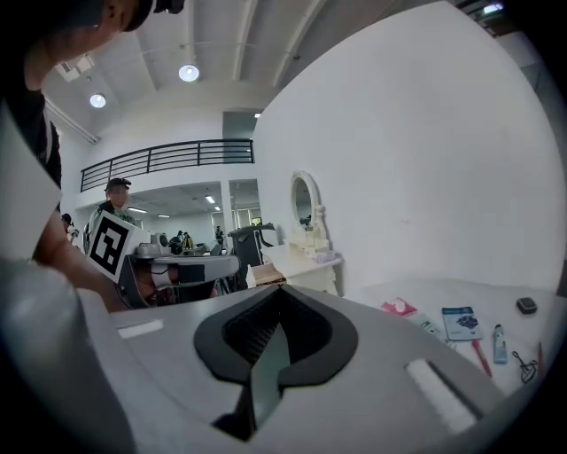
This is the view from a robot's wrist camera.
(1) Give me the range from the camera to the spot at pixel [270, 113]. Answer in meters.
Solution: 1.963m
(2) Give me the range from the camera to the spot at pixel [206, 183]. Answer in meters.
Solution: 3.153m
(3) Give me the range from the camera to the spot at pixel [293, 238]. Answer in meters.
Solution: 1.491m
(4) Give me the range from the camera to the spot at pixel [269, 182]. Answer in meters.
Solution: 2.413m
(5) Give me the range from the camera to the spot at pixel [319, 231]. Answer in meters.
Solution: 1.103m
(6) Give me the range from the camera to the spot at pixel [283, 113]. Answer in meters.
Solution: 1.546m
